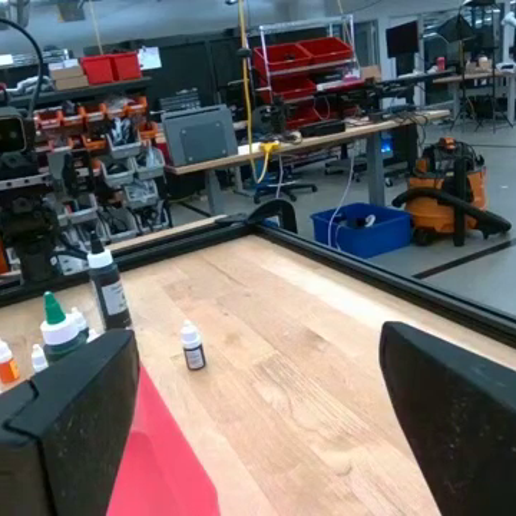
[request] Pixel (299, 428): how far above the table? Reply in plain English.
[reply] It's 0 mm up.
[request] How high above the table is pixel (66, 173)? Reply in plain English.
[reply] It's 181 mm up.
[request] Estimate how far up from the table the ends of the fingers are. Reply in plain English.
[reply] The tips are 187 mm up.
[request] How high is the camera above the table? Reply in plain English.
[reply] It's 244 mm up.
